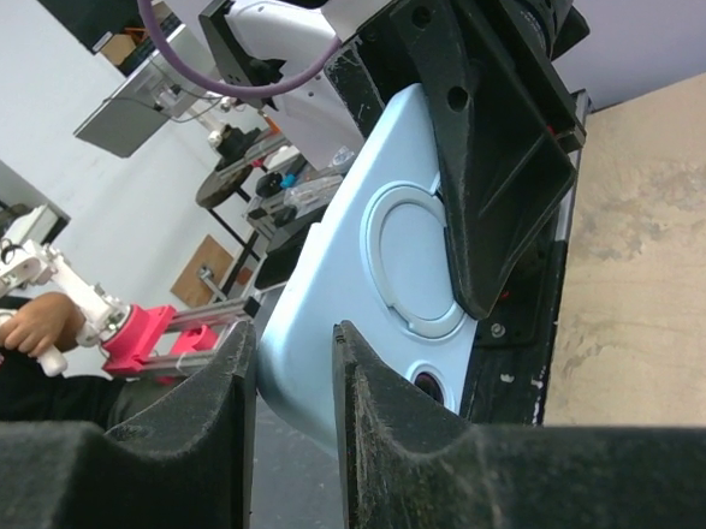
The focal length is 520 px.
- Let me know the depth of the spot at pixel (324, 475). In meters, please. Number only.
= 0.542
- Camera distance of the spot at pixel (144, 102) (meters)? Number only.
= 1.202
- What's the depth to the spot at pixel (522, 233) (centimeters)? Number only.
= 21.5
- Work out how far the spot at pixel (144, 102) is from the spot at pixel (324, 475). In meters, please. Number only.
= 1.008
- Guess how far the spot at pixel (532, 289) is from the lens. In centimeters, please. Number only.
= 53.4
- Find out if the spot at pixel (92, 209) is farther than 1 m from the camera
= yes
